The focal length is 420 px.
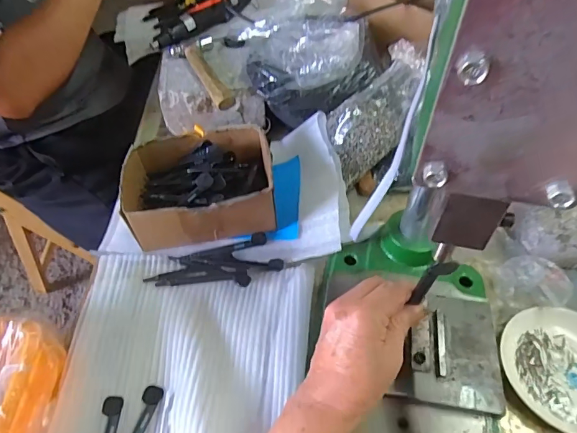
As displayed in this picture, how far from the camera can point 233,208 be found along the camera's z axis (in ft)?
1.41

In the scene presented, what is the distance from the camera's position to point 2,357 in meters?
0.39

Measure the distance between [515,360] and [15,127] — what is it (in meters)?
0.73

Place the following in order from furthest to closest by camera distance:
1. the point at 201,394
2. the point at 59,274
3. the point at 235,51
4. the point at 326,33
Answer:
the point at 59,274 → the point at 235,51 → the point at 326,33 → the point at 201,394

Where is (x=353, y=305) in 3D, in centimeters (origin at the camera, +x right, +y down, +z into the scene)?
(4.5, 6.2, 29.5)

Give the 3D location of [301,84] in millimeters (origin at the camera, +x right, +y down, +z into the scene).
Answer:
(16, -162, 521)

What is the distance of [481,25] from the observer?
0.490 ft

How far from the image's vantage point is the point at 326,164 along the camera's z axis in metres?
0.50

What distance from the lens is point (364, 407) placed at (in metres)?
0.29

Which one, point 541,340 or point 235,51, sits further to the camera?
point 235,51

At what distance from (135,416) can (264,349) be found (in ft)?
0.41

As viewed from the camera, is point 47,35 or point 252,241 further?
point 47,35

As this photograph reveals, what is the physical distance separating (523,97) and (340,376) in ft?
0.67

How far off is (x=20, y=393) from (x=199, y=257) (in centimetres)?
19.9

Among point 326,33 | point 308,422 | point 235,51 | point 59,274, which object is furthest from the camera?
point 59,274

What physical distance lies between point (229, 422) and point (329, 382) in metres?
0.11

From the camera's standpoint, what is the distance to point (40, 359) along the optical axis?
0.38m

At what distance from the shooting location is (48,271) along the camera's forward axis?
1.04 metres

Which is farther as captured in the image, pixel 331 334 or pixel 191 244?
pixel 191 244

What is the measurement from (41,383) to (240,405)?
0.588 feet

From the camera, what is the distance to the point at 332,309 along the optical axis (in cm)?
30.2

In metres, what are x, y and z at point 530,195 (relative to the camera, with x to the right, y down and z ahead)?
(0.114, -0.010, 0.199)

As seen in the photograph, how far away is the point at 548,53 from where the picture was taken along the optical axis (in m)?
0.15
